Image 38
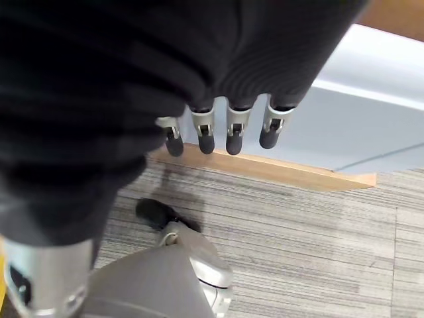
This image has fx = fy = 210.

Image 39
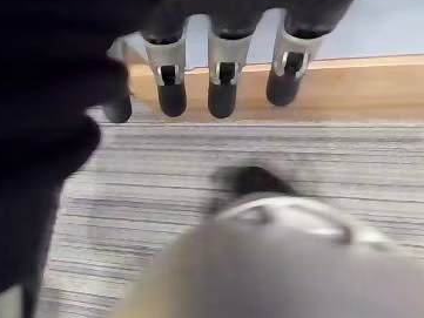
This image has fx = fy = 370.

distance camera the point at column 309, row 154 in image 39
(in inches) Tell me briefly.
Depth: 25.9 in.
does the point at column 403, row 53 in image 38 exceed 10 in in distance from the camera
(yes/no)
no
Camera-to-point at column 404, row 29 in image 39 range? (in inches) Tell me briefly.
Approximately 14.2 in.
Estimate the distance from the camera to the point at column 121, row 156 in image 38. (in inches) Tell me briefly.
2.6 in.
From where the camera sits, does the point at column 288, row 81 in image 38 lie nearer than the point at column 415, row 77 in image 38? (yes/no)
yes
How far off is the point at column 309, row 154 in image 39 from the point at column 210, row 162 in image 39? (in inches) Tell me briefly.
6.7 in or so.
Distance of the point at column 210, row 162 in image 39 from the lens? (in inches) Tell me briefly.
Around 27.5 in.
